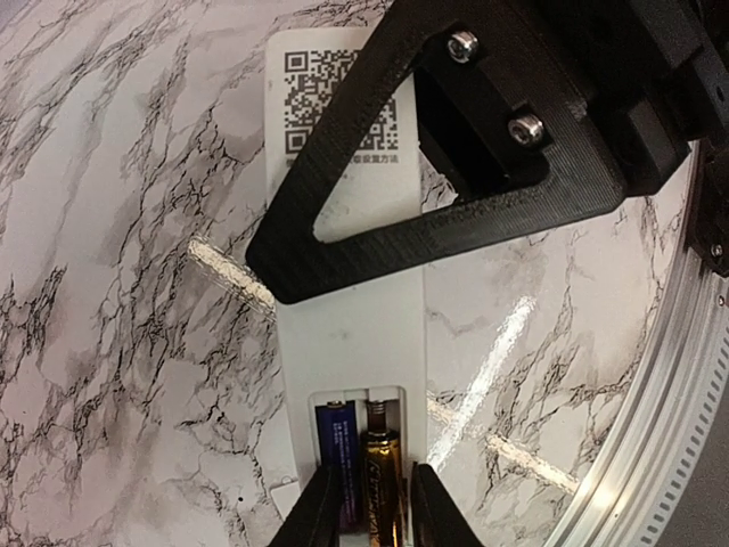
Is the purple-labelled battery at (x=337, y=433) displaced by at most 30 mm from the gripper's pointing axis?
1. No 2. Yes
2
Given the location of the gold-black battery at (x=383, y=458), what camera-frame translation (left/right, up/down, forward/back) would bring the purple-labelled battery at (x=337, y=433) to it?
11 mm to the right / 6 mm down / 2 mm back
